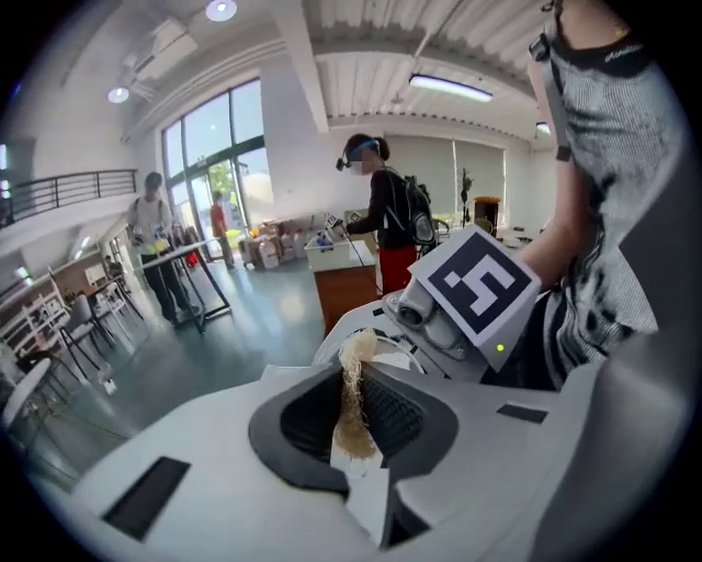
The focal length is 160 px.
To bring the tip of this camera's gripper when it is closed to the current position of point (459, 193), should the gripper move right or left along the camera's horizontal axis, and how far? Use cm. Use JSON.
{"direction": "right", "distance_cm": 264.7}

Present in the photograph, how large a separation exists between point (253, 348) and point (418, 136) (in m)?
4.562

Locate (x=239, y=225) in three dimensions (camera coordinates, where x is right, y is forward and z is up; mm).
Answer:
(-2660, 3582, 1300)

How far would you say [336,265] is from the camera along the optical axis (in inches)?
37.13

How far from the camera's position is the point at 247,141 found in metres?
2.760

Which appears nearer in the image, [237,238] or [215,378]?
[215,378]

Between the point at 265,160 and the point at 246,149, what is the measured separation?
1.931 feet

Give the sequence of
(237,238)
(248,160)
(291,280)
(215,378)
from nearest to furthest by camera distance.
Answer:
(215,378) < (291,280) < (248,160) < (237,238)

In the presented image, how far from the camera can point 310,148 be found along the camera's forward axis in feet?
9.123

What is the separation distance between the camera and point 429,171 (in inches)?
121.32

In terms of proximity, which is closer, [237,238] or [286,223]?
[286,223]

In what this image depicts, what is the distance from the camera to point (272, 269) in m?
2.660

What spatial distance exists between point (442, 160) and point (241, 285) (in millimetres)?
4651

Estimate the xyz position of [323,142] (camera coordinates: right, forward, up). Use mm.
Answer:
(-482, 2734, 2705)

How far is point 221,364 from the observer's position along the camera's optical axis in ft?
2.974

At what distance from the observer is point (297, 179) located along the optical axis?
9.965 feet

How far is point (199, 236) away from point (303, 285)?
3.941 metres

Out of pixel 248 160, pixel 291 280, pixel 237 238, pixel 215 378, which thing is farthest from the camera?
pixel 237 238

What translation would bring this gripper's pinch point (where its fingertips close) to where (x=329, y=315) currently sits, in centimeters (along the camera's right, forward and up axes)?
(-13.7, 106.9, -21.9)

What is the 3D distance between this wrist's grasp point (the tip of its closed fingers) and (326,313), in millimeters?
1094

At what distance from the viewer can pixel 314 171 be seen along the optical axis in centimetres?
298.7

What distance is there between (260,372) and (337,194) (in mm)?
3292

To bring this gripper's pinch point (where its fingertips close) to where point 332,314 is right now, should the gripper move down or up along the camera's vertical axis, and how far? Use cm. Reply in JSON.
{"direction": "down", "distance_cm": 20.9}

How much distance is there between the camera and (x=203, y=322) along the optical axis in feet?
4.347

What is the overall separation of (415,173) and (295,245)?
2.954 metres

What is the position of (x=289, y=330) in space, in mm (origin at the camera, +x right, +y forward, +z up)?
(-459, 1232, -417)

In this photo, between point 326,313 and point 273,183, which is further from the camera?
point 273,183
